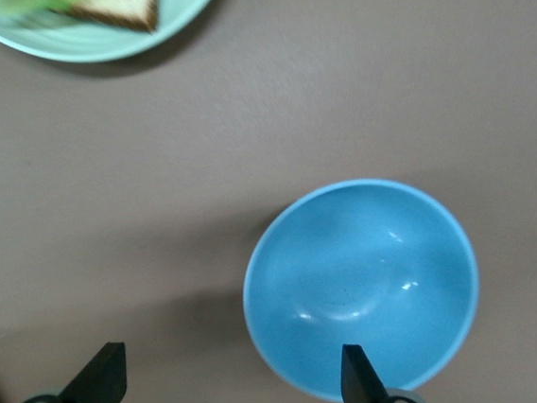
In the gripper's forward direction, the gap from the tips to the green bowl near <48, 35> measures 67 mm.
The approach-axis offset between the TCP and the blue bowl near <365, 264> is 91 mm.
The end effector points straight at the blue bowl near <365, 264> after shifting 84 mm right and 20 mm up.
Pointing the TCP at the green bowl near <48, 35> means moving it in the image up.
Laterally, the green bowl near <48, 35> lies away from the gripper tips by 115 mm left.
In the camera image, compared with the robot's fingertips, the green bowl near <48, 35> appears higher.
